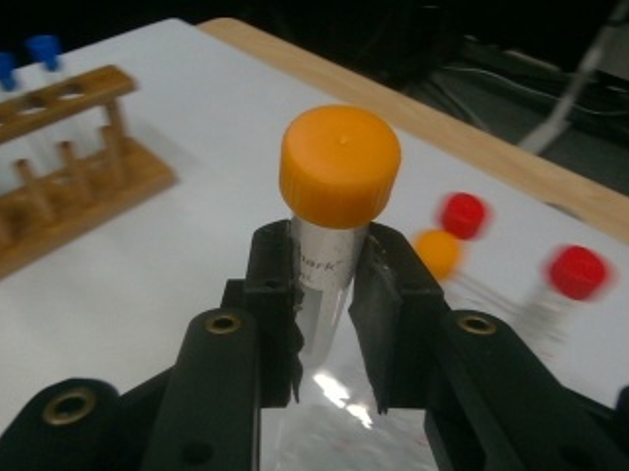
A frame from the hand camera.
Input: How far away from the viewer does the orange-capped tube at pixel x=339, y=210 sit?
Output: 0.062 metres.
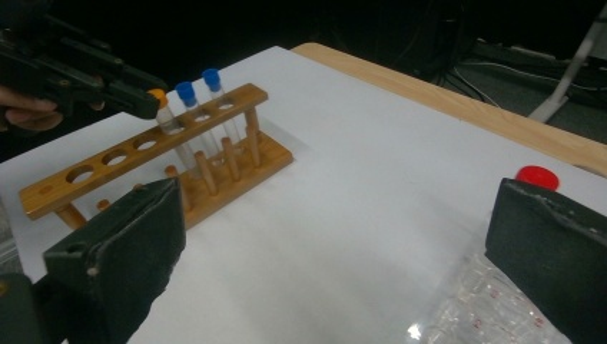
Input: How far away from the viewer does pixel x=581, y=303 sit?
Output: 0.061 metres.
